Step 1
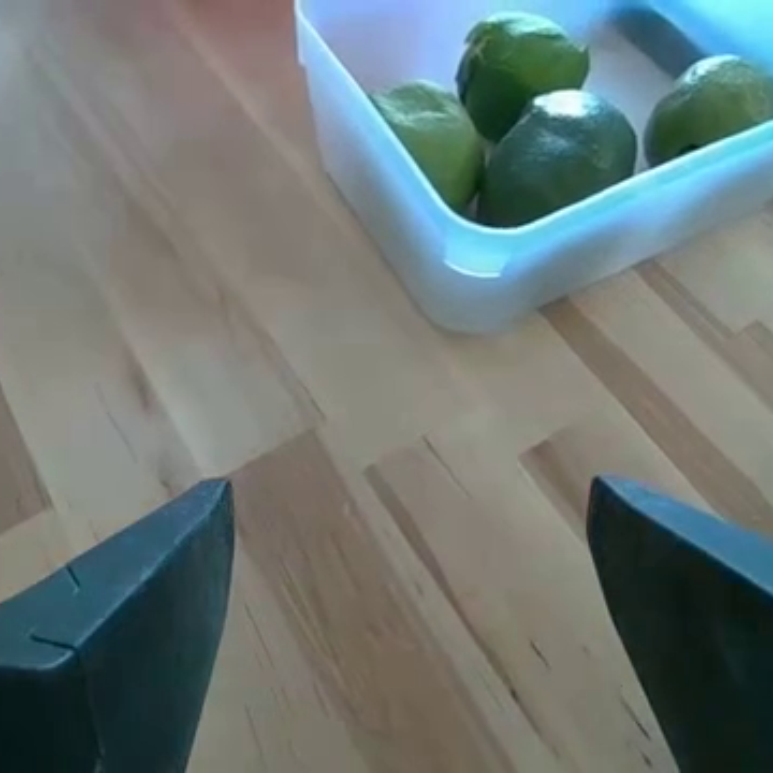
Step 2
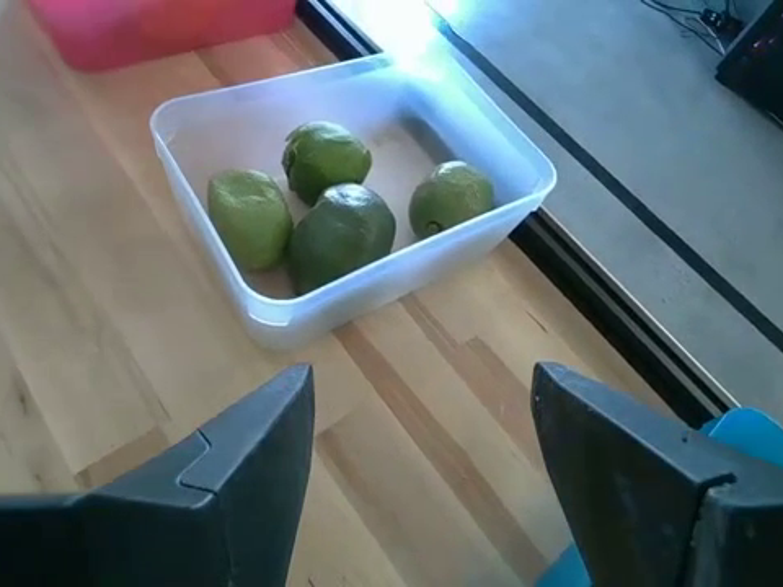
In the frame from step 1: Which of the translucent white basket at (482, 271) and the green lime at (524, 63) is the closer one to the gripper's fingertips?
The translucent white basket.

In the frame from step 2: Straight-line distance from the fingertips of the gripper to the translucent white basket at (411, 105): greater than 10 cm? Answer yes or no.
Yes.

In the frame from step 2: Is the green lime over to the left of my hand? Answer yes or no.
Yes.

